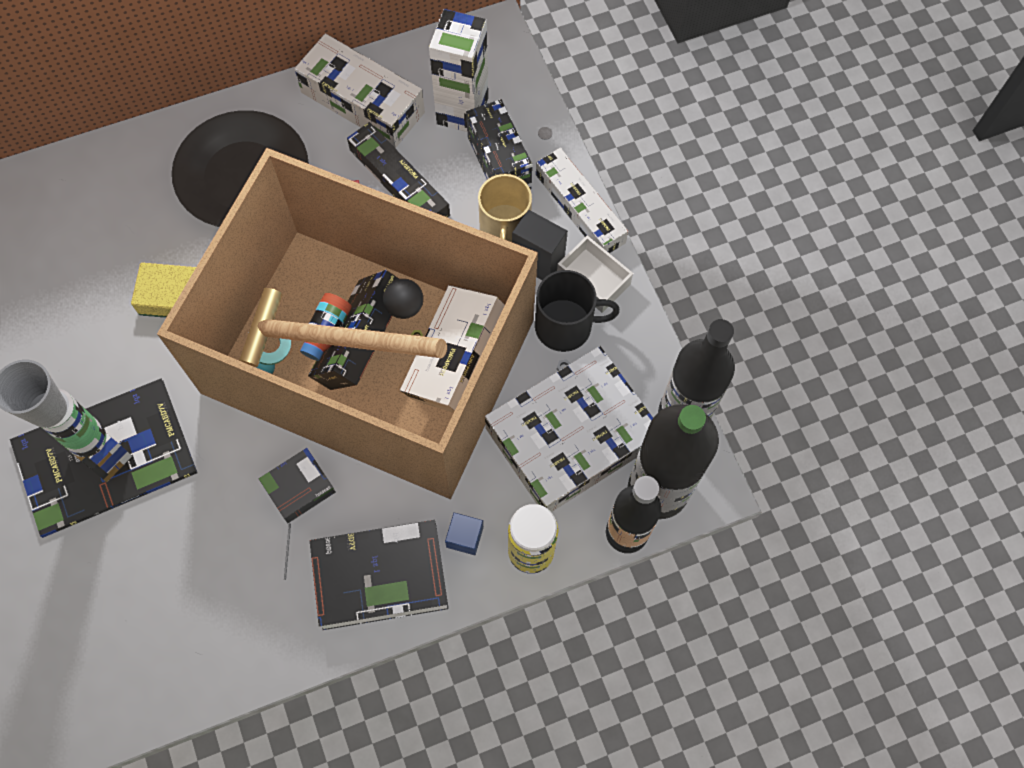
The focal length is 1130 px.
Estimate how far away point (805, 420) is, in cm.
250.4
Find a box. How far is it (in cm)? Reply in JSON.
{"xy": [570, 429], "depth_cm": 156.2}
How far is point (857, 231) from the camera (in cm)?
267.3
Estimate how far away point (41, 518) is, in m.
1.56
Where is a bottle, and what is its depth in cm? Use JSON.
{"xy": [326, 316], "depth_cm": 158.7}
